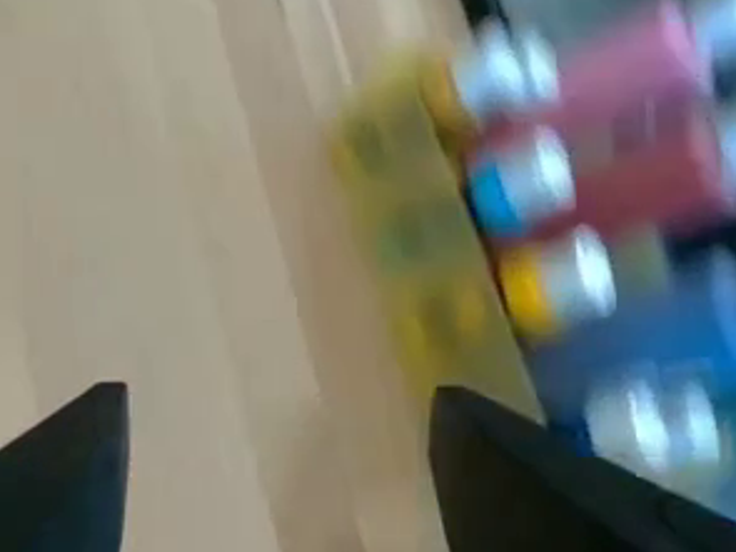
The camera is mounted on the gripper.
[request] Give me the range from the camera to the surface at (570,146).
1) 4 inches 2) 19 inches 3) 11 inches 4) 7 inches
[reply] 2
[request] How far do you reckon the surface at (605,81) is from the surface at (158,21)?
1) 15 inches 2) 24 inches 3) 10 inches 4) 38 inches
[reply] 3
[request] Let me know the depth of the surface at (687,303).
1) 15 inches 2) 28 inches
[reply] 1
[request] Please identify which of the surface at (605,81) and the surface at (8,28) is nearest the camera.
1) the surface at (8,28) 2) the surface at (605,81)
[reply] 1
[request] distance camera the surface at (158,21)
1) 31 inches 2) 15 inches
[reply] 2
[request] what is distance of the surface at (173,271) to the camera
1) 4 inches 2) 8 inches 3) 13 inches
[reply] 3
[request] How far back from the lens is the surface at (300,96)?
1) 29 inches 2) 17 inches 3) 79 inches 4) 48 inches
[reply] 2
